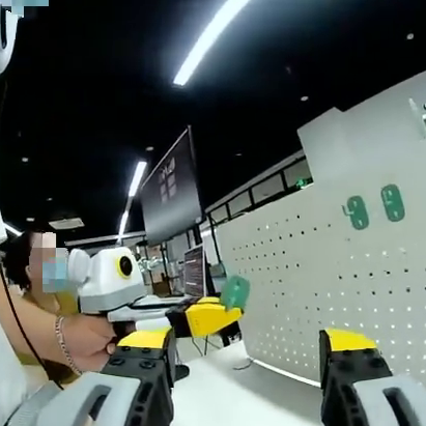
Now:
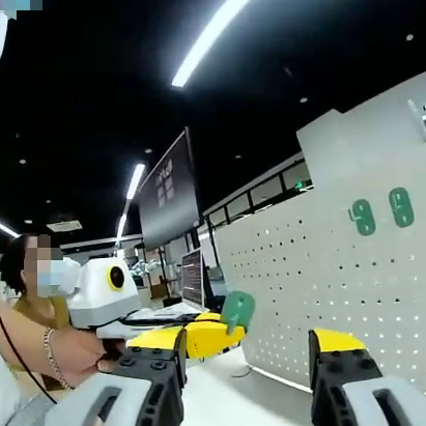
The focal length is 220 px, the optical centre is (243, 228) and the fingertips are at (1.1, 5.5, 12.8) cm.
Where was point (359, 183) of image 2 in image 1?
[352, 180]
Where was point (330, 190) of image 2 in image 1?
[325, 186]
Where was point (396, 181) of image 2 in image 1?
[388, 178]
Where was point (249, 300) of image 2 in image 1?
[245, 284]
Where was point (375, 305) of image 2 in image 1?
[370, 296]
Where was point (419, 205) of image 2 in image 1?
[410, 201]
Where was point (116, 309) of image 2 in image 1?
[124, 295]
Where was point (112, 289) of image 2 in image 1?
[121, 277]
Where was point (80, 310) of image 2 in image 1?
[91, 297]
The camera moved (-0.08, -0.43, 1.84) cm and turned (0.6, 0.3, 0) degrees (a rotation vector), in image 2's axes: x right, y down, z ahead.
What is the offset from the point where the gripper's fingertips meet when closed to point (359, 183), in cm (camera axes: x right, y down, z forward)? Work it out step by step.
Same point in image 1: (352, 180)
Lens distortion: too large to triangulate
Depth ≈ 24.2 cm
Right of the camera ≈ 14.3 cm
Down from the camera ≈ -5.5 cm
From the fingertips = (right, down, depth) - fingertips = (14.3, -5.5, 24.2) - (1.1, 5.5, 12.8) = (13.2, -11.0, 11.4) cm
Between the fingers? no
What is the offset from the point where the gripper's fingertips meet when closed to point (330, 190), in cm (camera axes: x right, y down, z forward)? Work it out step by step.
Same point in image 1: (325, 186)
Lens distortion: small
With the camera's turn undone = (325, 186) rotated by (-0.6, -0.3, 0) degrees = (324, 188)
Disparity in x = 324 - 330 = -6 px, too small to triangulate
Depth ≈ 27.8 cm
Right of the camera ≈ 11.7 cm
Down from the camera ≈ -5.1 cm
From the fingertips = (right, down, depth) - fingertips = (11.7, -5.1, 27.8) - (1.1, 5.5, 12.8) = (10.6, -10.6, 15.0) cm
Between the fingers? no
